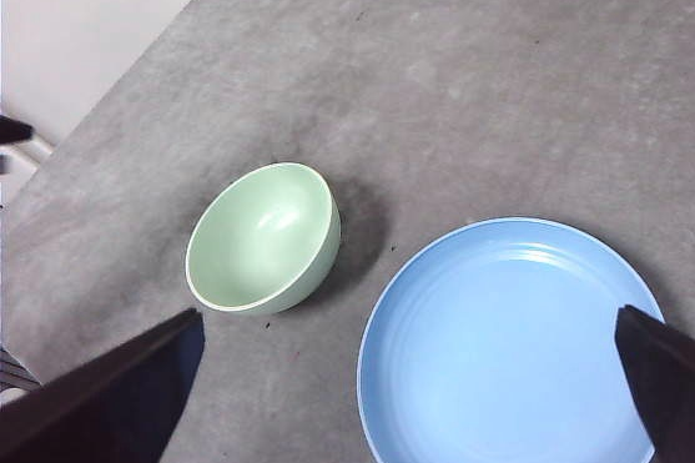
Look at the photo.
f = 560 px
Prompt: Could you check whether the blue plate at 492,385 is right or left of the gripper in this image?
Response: right

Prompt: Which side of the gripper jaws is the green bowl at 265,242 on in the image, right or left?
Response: left

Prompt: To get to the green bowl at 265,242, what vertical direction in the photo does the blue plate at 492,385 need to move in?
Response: up

